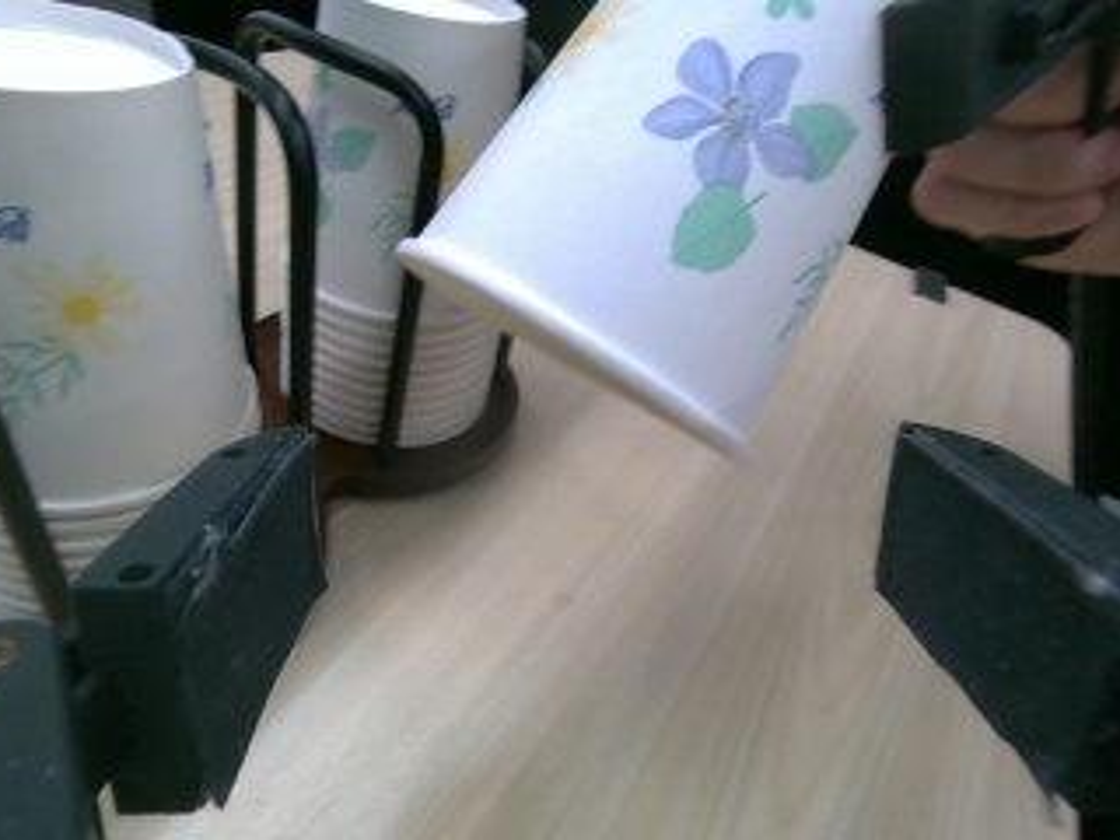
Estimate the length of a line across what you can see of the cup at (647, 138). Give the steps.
Actual span ≈ 5.6 cm
Endpoints: (539, 77), (841, 247)
Span in the image = √((841 − 539)² + (247 − 77)²) = 347 px
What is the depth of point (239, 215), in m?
0.231
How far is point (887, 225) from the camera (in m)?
0.538
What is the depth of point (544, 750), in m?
0.195
